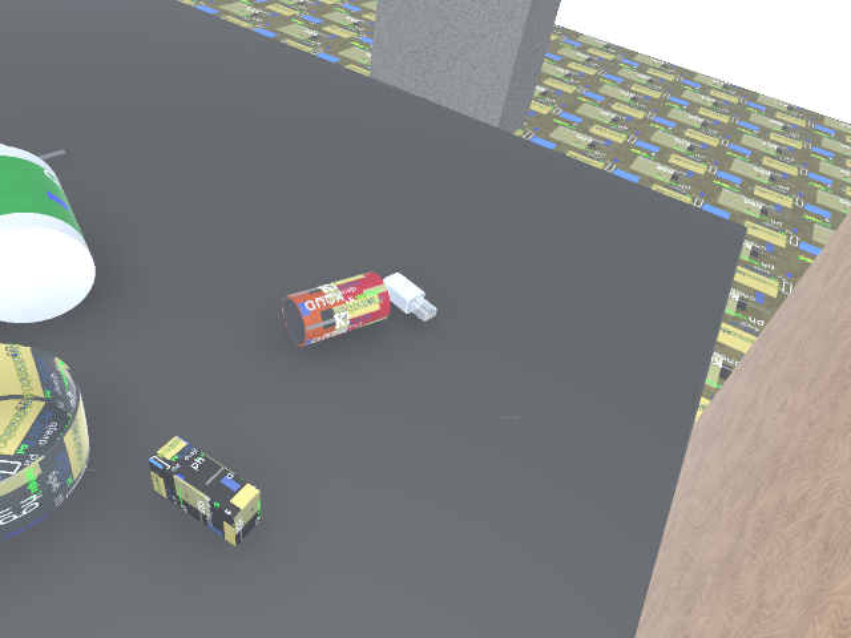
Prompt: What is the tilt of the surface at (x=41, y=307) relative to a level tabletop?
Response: about 90°

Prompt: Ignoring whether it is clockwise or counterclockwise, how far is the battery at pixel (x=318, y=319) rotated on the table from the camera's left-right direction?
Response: about 35°

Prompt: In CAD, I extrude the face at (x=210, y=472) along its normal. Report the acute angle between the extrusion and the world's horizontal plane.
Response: about 90°

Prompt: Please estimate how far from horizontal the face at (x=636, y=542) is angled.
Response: about 0°

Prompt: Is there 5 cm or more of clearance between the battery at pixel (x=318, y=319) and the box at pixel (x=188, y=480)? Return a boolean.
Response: true

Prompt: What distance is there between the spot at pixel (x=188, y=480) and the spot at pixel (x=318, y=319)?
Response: about 13 cm

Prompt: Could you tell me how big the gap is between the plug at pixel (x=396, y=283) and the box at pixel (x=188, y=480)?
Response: about 17 cm

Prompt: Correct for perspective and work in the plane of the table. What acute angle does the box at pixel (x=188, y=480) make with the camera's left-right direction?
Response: about 30°

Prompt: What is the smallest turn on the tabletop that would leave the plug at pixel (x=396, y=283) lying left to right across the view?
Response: about 45°

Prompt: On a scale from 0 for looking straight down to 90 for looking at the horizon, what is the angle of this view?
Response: about 49°

